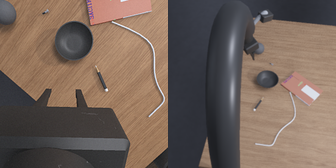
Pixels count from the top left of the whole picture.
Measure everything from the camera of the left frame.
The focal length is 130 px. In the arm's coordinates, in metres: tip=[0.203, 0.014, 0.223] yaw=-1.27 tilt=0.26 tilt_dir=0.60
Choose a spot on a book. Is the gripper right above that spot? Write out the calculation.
Book: at (116, 6)
Spot straight below the gripper: (73, 76)
Offset right in the picture ≈ 0.119 m
Offset up in the picture ≈ 0.209 m
Picture right, in the arm's axes = (cos(yaw), sin(yaw)) = (cos(-1.27), sin(-1.27)) = (0.296, -0.955)
Picture up, in the arm's axes = (-sin(yaw), cos(yaw)) = (0.955, 0.296)
Move = offset right × picture right + offset up × picture up = 0.119 × (0.296, -0.955) + 0.209 × (0.955, 0.296) = (0.235, -0.052) m
Target = tip + move = (0.203, 0.014) + (0.235, -0.052) = (0.438, -0.038) m
Distance to move = √(0.235² + (-0.052)²) = 0.241 m
Lined up (within 0.02 m)? 0.241 ≥ 0.02, so no
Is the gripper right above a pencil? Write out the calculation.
Pencil: at (101, 80)
Spot straight below the gripper: (73, 76)
Offset right in the picture ≈ 0.088 m
Offset up in the picture ≈ -0.010 m
Picture right, in the arm's axes = (cos(yaw), sin(yaw)) = (cos(-1.27), sin(-1.27)) = (0.296, -0.955)
Picture up, in the arm's axes = (-sin(yaw), cos(yaw)) = (0.955, 0.296)
Move = offset right × picture right + offset up × picture up = 0.088 × (0.296, -0.955) + (-0.010) × (0.955, 0.296) = (0.016, -0.087) m
Target = tip + move = (0.203, 0.014) + (0.016, -0.087) = (0.219, -0.073) m
Distance to move = √(0.016² + (-0.087)²) = 0.088 m
Lined up (within 0.02 m)? 0.088 ≥ 0.02, so no
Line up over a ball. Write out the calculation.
Ball: at (3, 12)
Spot straight below the gripper: (73, 76)
Offset right in the picture ≈ -0.194 m
Offset up in the picture ≈ 0.175 m
Picture right, in the arm's axes = (cos(yaw), sin(yaw)) = (cos(-1.27), sin(-1.27)) = (0.296, -0.955)
Picture up, in the arm's axes = (-sin(yaw), cos(yaw)) = (0.955, 0.296)
Move = offset right × picture right + offset up × picture up = -0.194 × (0.296, -0.955) + 0.175 × (0.955, 0.296) = (0.110, 0.237) m
Target = tip + move = (0.203, 0.014) + (0.110, 0.237) = (0.313, 0.251) m
Distance to move = √(0.110² + 0.237²) = 0.261 m
Lined up to begin with (within 0.02 m)? 0.261 ≥ 0.02, so no
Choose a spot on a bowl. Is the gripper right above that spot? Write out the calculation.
Bowl: at (74, 40)
Spot straight below the gripper: (73, 76)
Offset right in the picture ≈ -0.002 m
Offset up in the picture ≈ 0.111 m
Picture right, in the arm's axes = (cos(yaw), sin(yaw)) = (cos(-1.27), sin(-1.27)) = (0.296, -0.955)
Picture up, in the arm's axes = (-sin(yaw), cos(yaw)) = (0.955, 0.296)
Move = offset right × picture right + offset up × picture up = -0.002 × (0.296, -0.955) + 0.111 × (0.955, 0.296) = (0.105, 0.035) m
Target = tip + move = (0.203, 0.014) + (0.105, 0.035) = (0.308, 0.049) m
Distance to move = √(0.105² + 0.035²) = 0.111 m
Lined up (within 0.02 m)? 0.111 ≥ 0.02, so no
